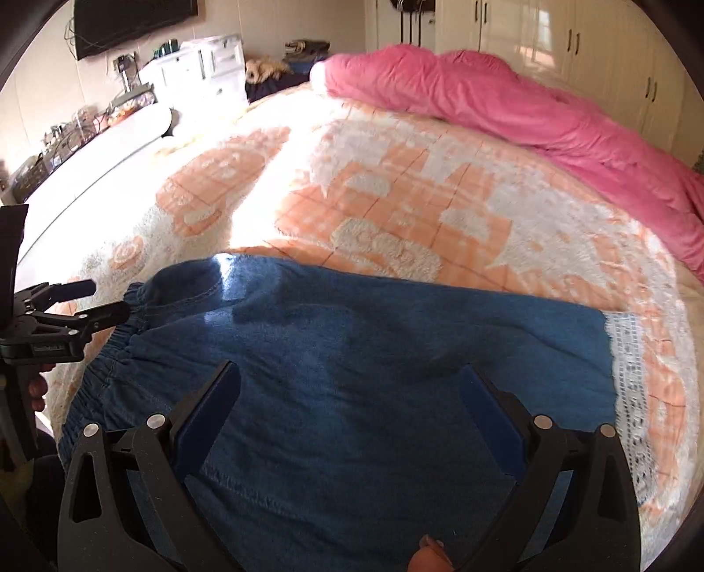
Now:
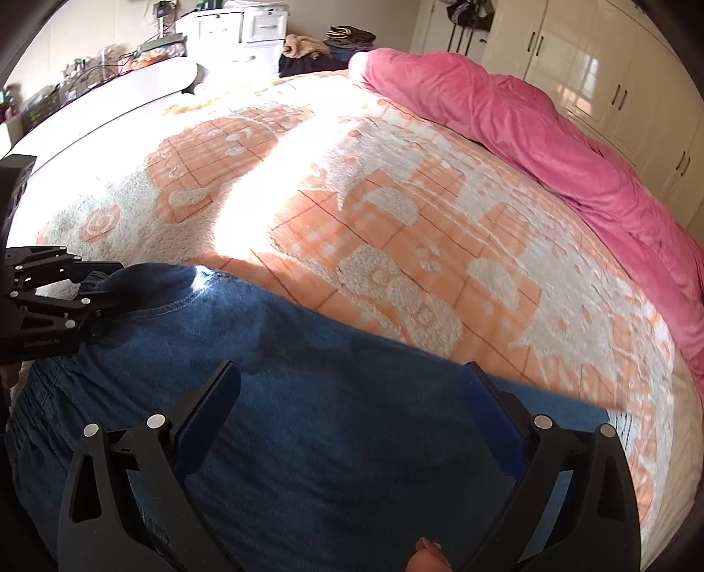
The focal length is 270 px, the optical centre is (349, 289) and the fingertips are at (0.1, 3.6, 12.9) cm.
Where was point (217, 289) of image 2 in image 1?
[241, 266]
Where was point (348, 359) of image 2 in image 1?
[349, 295]
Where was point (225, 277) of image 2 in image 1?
[245, 257]
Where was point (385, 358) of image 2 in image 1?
[378, 291]
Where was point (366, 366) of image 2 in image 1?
[364, 296]
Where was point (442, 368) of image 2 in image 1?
[428, 289]
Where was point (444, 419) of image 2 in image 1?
[436, 326]
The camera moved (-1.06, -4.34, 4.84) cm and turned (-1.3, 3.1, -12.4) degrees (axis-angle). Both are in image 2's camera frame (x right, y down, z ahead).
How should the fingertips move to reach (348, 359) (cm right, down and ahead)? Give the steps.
Same point in image 1: (349, 295)
Lens distortion: small
Without the rotation = (349, 295) rotated by (1.3, -3.1, 12.4) degrees = (334, 287)
Parallax in y = 287 - 359 = -72 px
Pixels from centre = 287 - 289 = -2 px
Depth = (focal length × move down - pixels from centre × move ahead) / parallax = (270 × (-4.34) - (-2) × 4.84) / (-72) = (-1171.8 - (-9.68)) / (-72) = -1162.12 / (-72) = 16.1 cm
Right of the camera = (x - centre x) × depth / focal length = (348 - 349) × 16.1 / 270 = -0.1 cm
Down from the camera = (y - centre y) × depth / focal length = (359 - 289) × 16.1 / 270 = 4.2 cm
Offset = (right, down, depth) - fingertips = (-0.1, 4.2, 16.1) - (0.1, 3.6, 12.9) = (-0.2, 0.6, 3.2) cm
Between the fingers? no
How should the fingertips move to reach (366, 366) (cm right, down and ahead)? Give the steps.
Same point in image 1: (364, 296)
Lens distortion: small
Without the rotation = (364, 296) rotated by (1.3, -3.1, 12.4) degrees = (348, 291)
Parallax in y = 291 - 366 = -75 px
Pixels from centre = 291 - 289 = 2 px
Depth = (focal length × move down - pixels from centre × move ahead) / parallax = (270 × (-4.34) - 2 × 4.84) / (-75) = (-1171.8 - 9.68) / (-75) = -1181.48 / (-75) = 15.8 cm
Right of the camera = (x - centre x) × depth / focal length = (366 - 349) × 15.8 / 270 = 1.0 cm
Down from the camera = (y - centre y) × depth / focal length = (366 - 289) × 15.8 / 270 = 4.5 cm
Offset = (right, down, depth) - fingertips = (1.0, 4.5, 15.8) - (0.1, 3.6, 12.9) = (0.9, 0.9, 2.9) cm
Between the fingers? no
